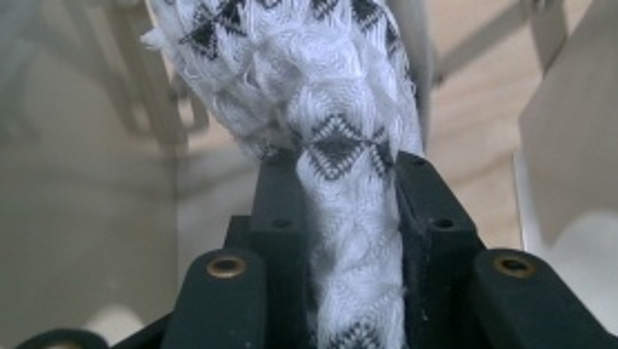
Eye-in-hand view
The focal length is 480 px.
(1) What's the range from the camera to the spot at (x=450, y=323)?
Solution: 8.0 cm
(2) Work out how far the cloth at (x=303, y=38) is from the camera's viewpoint.
Solution: 9.0 cm
(3) I need the depth offset of the spot at (x=465, y=130) relative to the spot at (x=147, y=130), please.
Solution: 6.2 cm
